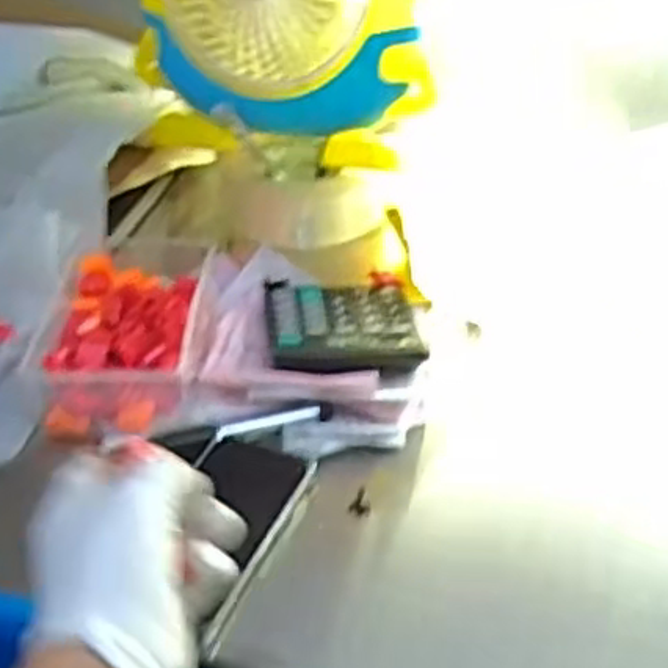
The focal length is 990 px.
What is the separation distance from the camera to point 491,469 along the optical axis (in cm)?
85.3

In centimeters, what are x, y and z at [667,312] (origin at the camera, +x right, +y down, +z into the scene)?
(28.7, -1.8, 84.6)

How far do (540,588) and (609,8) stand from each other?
20.14 inches

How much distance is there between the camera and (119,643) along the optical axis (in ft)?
1.241

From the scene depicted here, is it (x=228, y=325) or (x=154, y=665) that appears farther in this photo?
(x=228, y=325)

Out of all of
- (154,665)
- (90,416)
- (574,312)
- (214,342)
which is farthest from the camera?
(574,312)

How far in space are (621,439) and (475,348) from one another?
0.488 ft

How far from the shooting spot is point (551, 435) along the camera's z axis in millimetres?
855

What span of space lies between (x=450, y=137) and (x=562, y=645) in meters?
0.465

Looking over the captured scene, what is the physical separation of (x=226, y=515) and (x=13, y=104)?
0.546 meters

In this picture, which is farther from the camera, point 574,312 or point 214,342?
point 574,312

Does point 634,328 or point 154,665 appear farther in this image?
point 634,328

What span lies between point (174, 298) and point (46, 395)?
12.8cm

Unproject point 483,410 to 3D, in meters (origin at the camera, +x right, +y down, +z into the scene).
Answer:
(0.132, 0.067, 0.865)

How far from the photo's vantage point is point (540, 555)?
2.077 feet

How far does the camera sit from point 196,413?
28.01 inches

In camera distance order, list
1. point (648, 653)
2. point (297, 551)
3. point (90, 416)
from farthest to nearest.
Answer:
1. point (90, 416)
2. point (297, 551)
3. point (648, 653)

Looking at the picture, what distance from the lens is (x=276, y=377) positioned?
717 mm

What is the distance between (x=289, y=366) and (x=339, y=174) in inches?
7.82

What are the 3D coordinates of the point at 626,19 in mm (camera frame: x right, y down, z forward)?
(248, -265, 850)

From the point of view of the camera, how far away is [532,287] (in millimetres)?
873

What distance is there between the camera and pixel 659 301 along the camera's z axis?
85.0 centimetres

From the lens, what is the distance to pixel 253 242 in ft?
2.841
